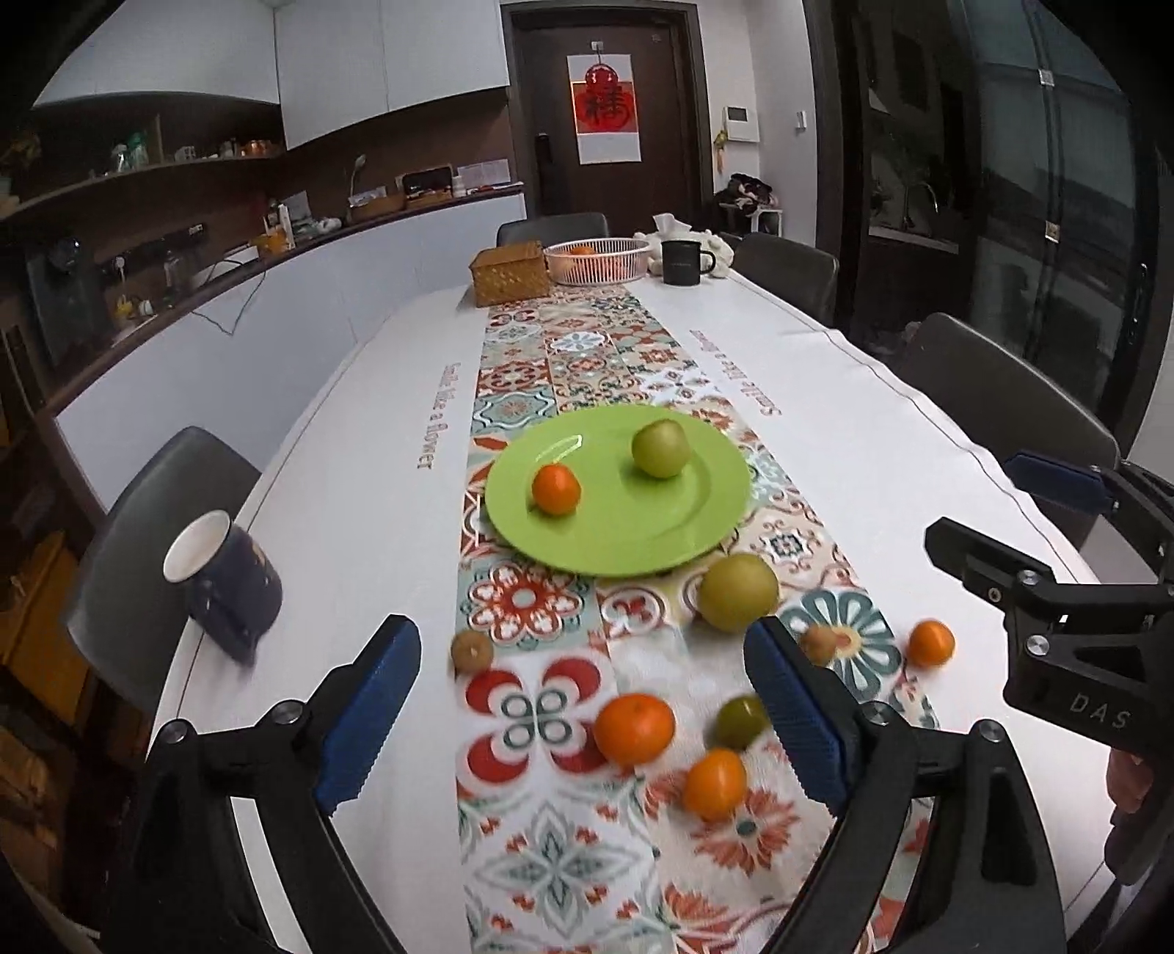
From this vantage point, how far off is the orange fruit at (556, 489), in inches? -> 13.5 inches.
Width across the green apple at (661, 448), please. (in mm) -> 49 millimeters.
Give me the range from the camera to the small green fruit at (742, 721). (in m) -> 0.204 meters.
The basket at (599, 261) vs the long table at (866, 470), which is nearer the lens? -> The long table.
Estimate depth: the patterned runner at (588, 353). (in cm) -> 62.5 centimeters.
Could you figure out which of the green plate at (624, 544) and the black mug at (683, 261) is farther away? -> The black mug.
